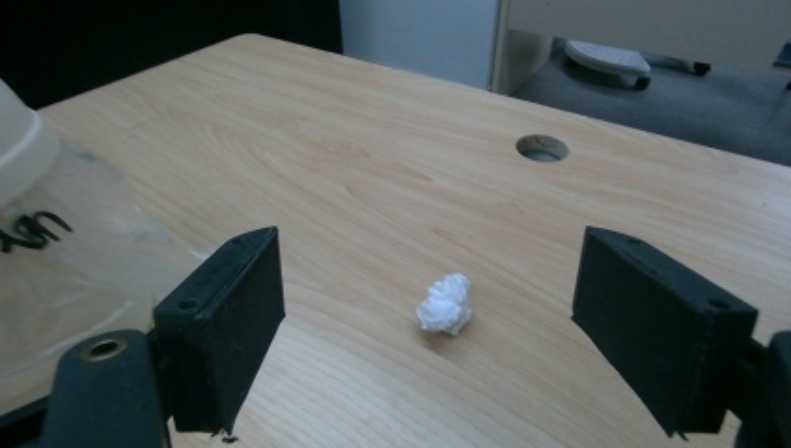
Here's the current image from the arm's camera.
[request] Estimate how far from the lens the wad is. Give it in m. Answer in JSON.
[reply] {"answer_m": 0.232}
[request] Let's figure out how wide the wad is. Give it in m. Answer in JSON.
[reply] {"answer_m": 0.028}
